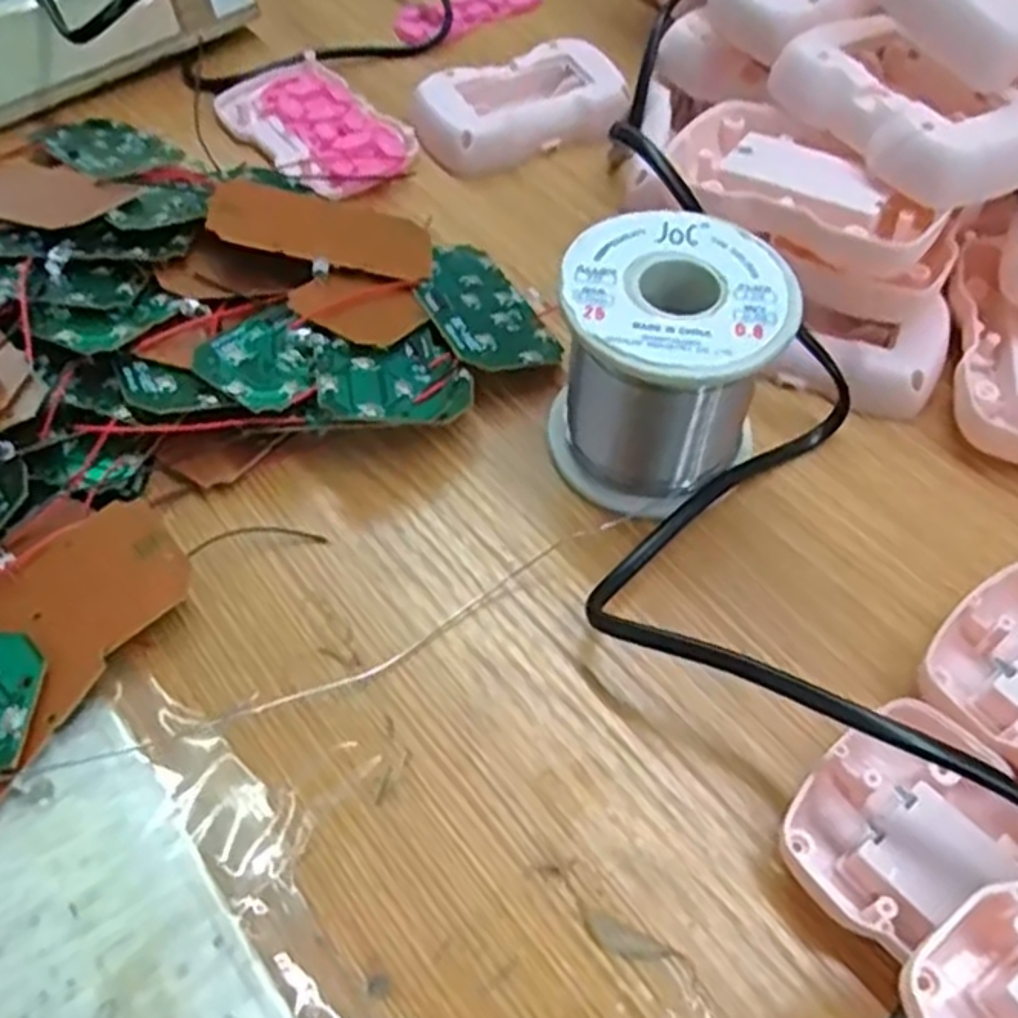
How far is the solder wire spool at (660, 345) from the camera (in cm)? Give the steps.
Endpoints: (662, 210), (662, 519)
Real size: about 8.9 cm
Apparent size = 519 - 210 = 309 px
Focal length: about 940 px
Distance = focal length * real size / apparent size = 940 * 8.9 / 309 = 27.1 cm
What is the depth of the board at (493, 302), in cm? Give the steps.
Endpoints: (435, 246), (531, 368)
Real size: about 5.2 cm
Apparent size = sqrt((531 - 435)^2 + (368 - 246)^2) = 155 px
Distance = focal length * real size / apparent size = 940 * 5.2 / 155 = 31.5 cm
